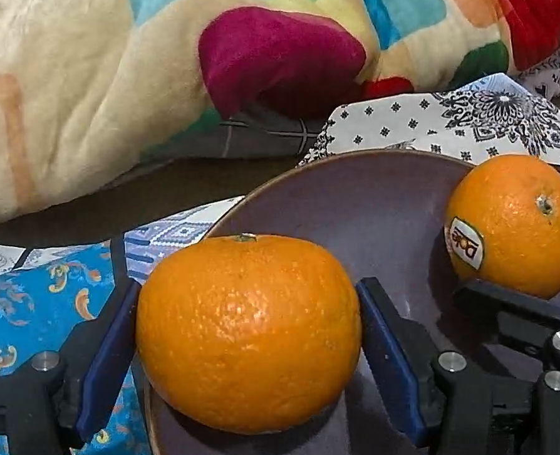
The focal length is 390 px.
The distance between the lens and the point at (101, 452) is 124 mm.
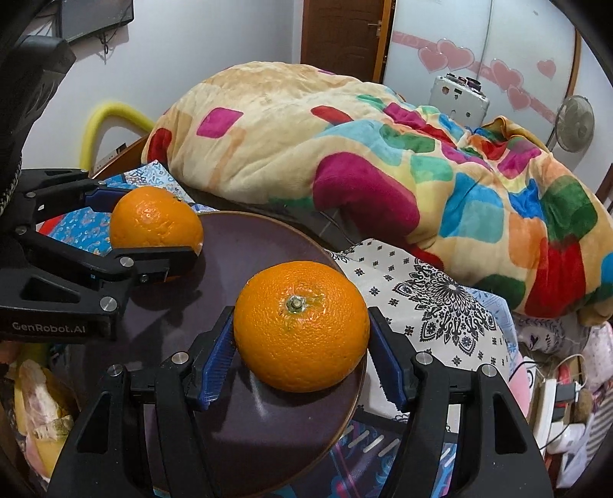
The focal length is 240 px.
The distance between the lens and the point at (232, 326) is 100 mm.
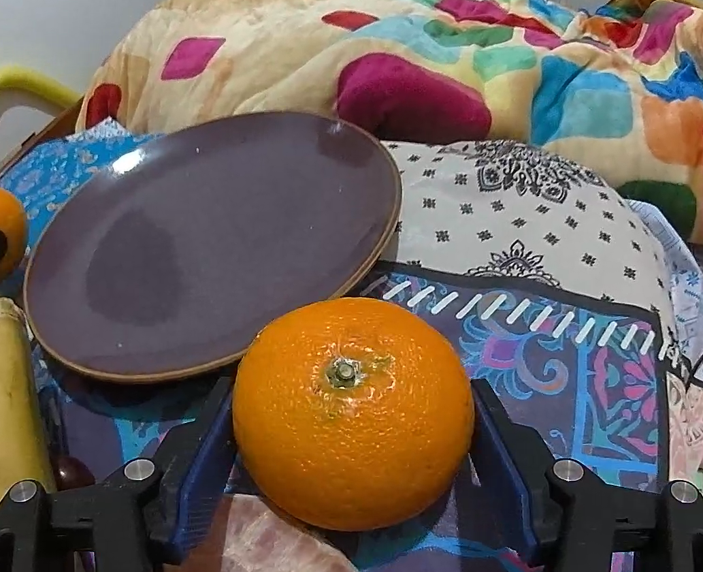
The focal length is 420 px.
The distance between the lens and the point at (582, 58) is 408 mm.
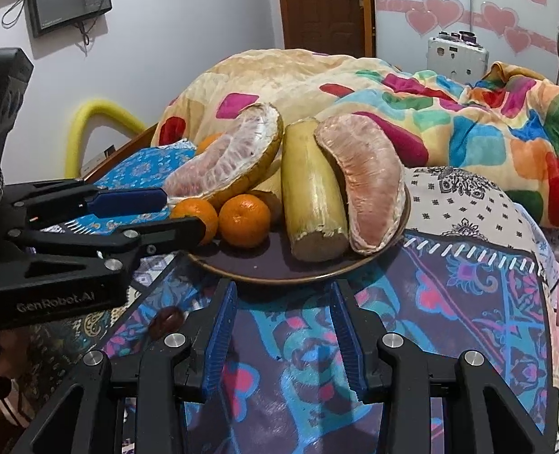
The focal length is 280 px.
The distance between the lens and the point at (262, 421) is 112 mm.
